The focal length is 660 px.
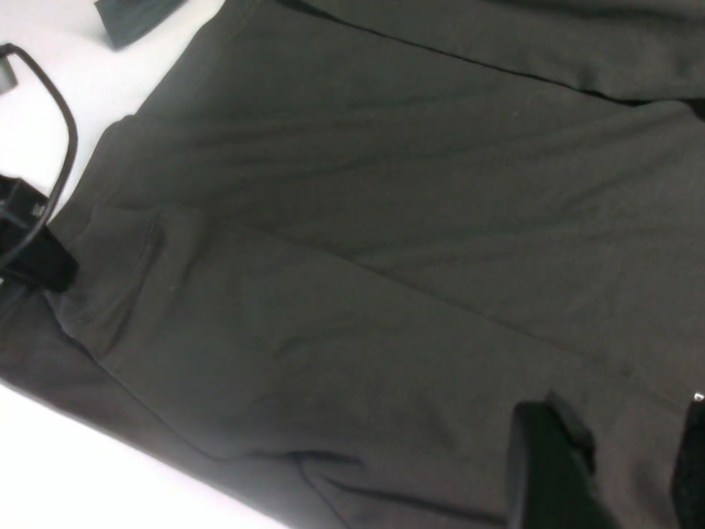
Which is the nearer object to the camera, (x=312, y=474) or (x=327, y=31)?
(x=312, y=474)

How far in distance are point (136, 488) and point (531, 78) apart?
1.214 feet

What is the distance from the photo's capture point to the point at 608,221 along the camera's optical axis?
408mm

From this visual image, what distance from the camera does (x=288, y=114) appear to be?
0.495 meters

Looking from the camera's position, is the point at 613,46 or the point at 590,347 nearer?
the point at 590,347

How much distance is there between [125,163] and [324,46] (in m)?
0.175

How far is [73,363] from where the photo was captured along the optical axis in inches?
16.90

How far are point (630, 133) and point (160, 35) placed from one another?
1.244 feet

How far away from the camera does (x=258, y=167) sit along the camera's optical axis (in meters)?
0.476

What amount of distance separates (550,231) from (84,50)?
1.359ft

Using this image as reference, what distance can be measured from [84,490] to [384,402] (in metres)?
0.182

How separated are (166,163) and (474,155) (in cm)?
22.2

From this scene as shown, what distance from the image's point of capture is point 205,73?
0.529 metres

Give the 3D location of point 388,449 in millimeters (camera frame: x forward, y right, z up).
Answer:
(365, 20, -102)

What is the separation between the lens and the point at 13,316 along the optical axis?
17.85 inches

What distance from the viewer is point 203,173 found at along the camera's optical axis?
0.482m

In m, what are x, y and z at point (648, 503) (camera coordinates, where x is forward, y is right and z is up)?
(0.331, 0.149, -0.120)

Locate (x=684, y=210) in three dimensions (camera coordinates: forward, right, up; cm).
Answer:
(40.2, 20.2, 3.3)

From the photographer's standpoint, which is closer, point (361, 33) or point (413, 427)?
point (413, 427)

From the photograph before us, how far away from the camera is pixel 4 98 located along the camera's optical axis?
1.844 ft

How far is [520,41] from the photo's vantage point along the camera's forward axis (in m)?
0.486
